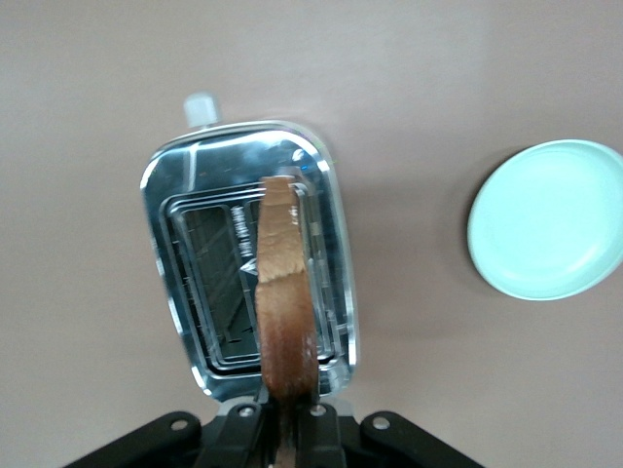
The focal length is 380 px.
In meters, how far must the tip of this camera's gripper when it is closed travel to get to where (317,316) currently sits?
0.155

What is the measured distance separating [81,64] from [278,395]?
473 millimetres

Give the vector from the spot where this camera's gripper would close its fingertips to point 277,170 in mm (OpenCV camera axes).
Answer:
(-17, -112, 113)

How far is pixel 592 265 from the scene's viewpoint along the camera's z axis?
0.473 m

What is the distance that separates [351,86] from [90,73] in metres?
0.305

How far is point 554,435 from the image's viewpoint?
57.0 cm

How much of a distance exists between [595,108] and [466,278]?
0.244 m

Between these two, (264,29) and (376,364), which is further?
(376,364)

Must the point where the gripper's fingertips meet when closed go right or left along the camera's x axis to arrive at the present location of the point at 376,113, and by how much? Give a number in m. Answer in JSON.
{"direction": "right", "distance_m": 0.082}

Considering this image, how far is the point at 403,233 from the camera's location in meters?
0.481

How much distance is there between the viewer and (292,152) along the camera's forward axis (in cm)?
27.4

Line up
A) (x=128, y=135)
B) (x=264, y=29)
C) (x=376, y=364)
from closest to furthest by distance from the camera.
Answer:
(x=264, y=29), (x=128, y=135), (x=376, y=364)

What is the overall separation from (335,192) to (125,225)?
1.083 ft

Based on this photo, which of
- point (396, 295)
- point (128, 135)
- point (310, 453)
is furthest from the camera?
point (396, 295)

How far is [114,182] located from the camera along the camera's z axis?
0.473 meters

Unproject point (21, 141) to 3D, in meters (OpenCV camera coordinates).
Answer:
(-0.362, -0.119, 0.461)

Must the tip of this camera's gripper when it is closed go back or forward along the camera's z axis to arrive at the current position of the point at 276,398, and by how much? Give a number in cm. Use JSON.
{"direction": "back", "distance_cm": 3.4}

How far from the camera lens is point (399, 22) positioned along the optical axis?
1.343ft

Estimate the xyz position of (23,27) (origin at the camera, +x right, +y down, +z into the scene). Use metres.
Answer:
(-0.328, -0.237, 0.423)

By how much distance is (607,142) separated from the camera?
1.441ft

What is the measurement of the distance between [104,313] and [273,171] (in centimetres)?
39.9

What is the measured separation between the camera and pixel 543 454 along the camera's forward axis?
1.908ft

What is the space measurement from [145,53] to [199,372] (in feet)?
1.165

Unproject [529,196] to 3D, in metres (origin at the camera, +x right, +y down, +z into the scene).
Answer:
(0.261, -0.051, 0.456)

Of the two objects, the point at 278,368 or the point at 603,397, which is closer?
the point at 278,368

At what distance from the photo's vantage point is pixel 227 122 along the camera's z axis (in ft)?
1.467

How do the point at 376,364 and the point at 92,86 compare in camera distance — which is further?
the point at 376,364
